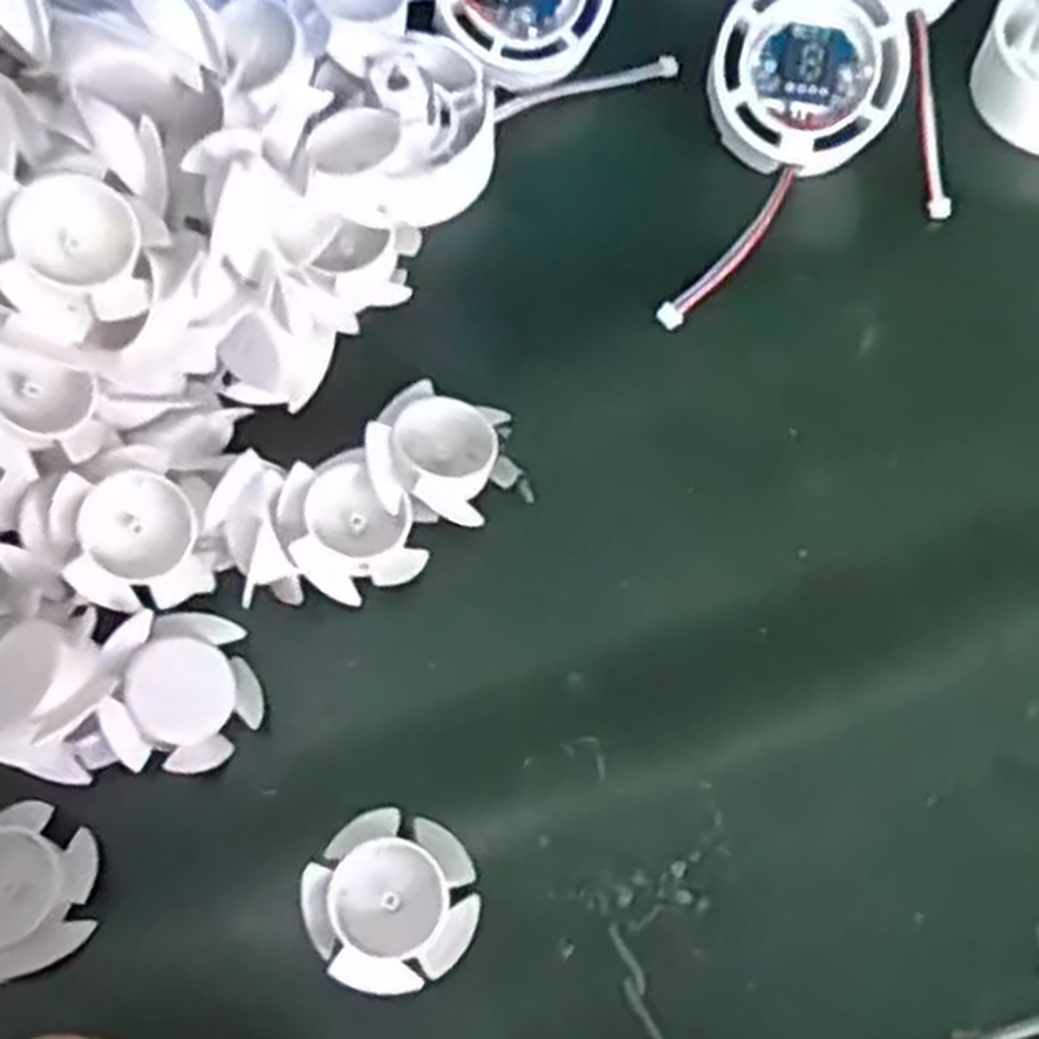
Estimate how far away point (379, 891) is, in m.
0.276
